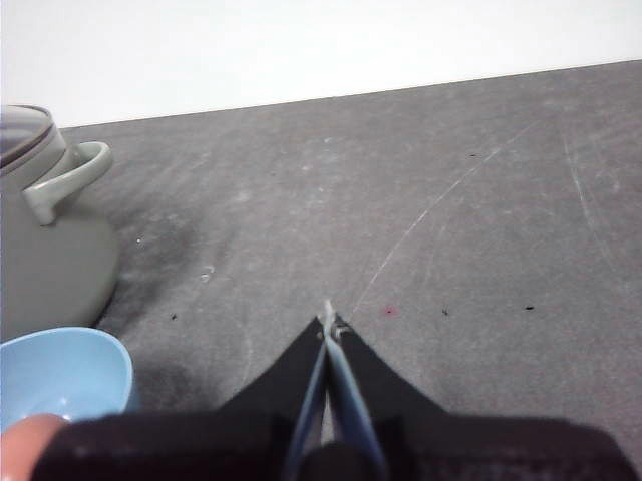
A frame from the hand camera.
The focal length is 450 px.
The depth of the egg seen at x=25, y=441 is 215 millimeters.
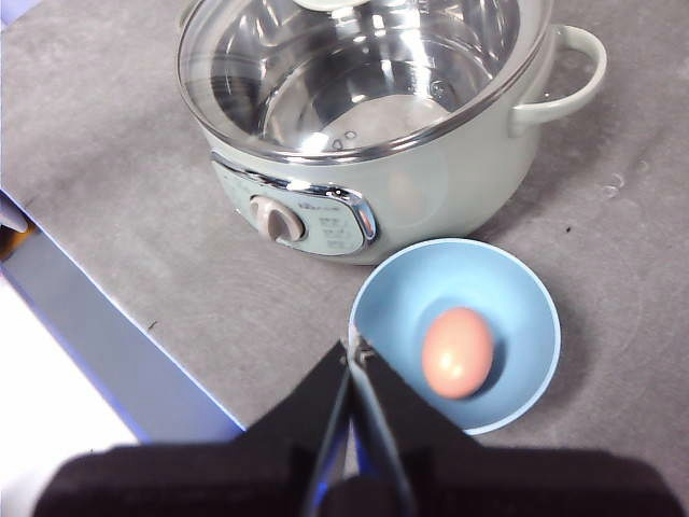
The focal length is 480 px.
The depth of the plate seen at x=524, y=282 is 297 millimeters.
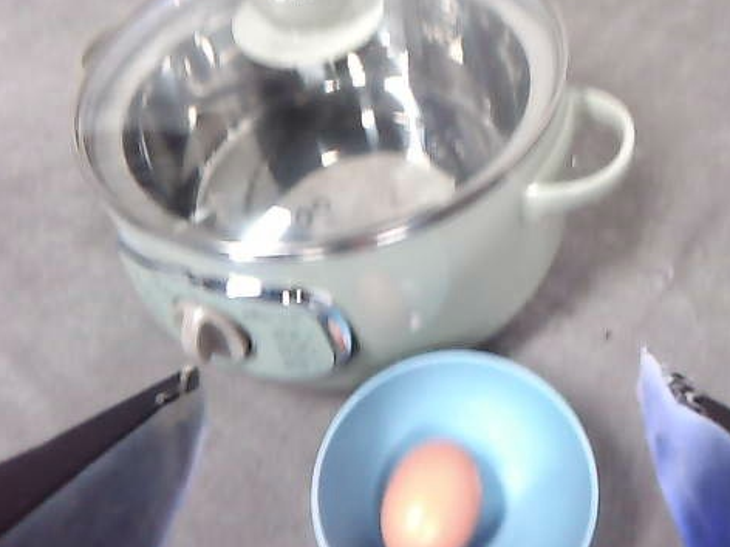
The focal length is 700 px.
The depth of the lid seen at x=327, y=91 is 450 millimeters.
